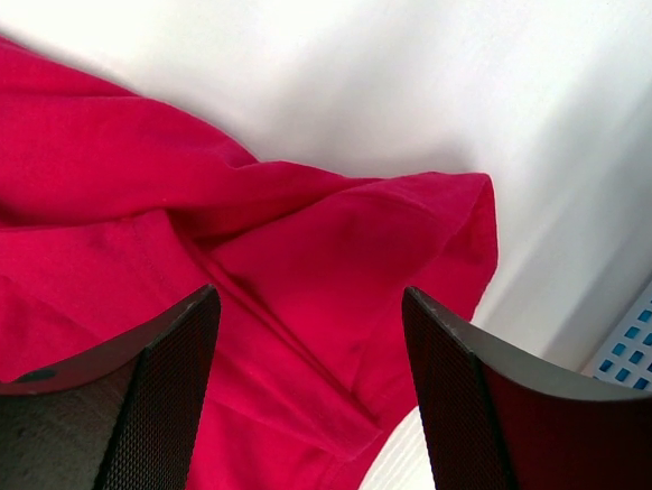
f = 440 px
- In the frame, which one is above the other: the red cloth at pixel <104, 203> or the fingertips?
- The red cloth at pixel <104, 203>.
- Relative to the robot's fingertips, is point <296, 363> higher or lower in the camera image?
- Lower.
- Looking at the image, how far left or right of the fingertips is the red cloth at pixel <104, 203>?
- Left 90 millimeters.
